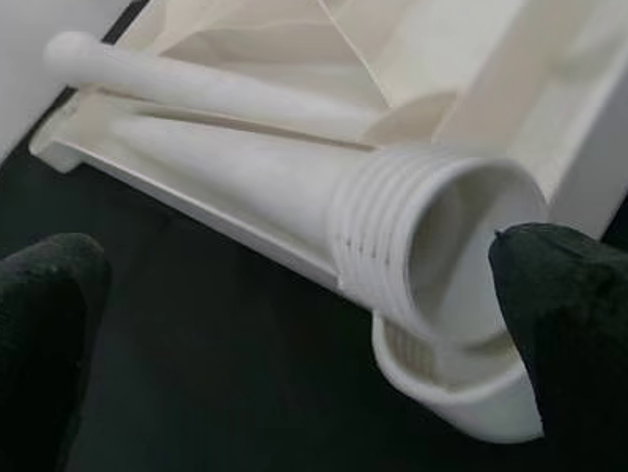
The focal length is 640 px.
What's the distance to pixel [43, 258] from the camera position? Measure in cm. Format: JSON
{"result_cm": 8.3}
Which is the closer of the two, pixel [594, 337] or pixel [238, 395]? Format: JSON
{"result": "pixel [594, 337]"}
I'd like to know the distance between pixel [605, 444] and pixel [43, 258]. Measure in cm. Format: JSON
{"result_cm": 7.3}
i need the depth for pixel [605, 444]
Measure in cm. Format: JSON
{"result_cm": 7.9}
Looking at this photo, would you say pixel [406, 43] is nearer to the camera than pixel [328, 439]? Format: JSON
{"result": false}
Pixel [312, 428] is how far from the camera? Measure in cm. Format: JSON
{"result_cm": 24.6}
